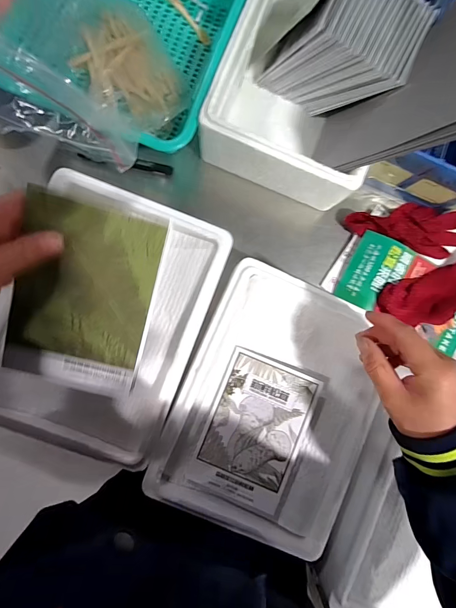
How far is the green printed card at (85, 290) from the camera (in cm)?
27.7
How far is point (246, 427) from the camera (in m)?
0.383
